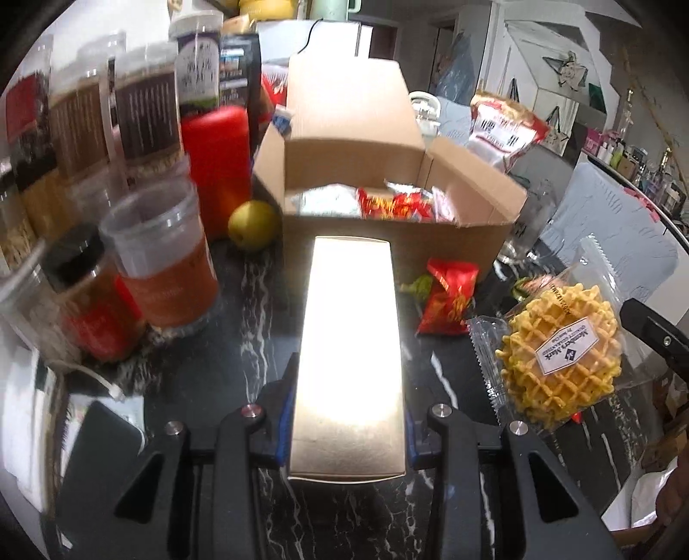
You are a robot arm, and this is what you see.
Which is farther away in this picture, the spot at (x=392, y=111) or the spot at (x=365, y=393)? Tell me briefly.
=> The spot at (x=392, y=111) is further.
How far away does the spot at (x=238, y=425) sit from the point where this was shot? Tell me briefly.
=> Approximately 6.9 centimeters.
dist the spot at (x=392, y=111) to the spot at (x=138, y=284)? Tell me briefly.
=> Just about 45.4 centimeters.
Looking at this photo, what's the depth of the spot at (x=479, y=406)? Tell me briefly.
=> It's about 18.3 centimeters away.
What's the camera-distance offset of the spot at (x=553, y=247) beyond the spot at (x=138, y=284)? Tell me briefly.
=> Estimated 45.0 centimeters.
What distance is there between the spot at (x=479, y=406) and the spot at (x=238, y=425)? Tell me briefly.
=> My estimate is 19.2 centimeters.
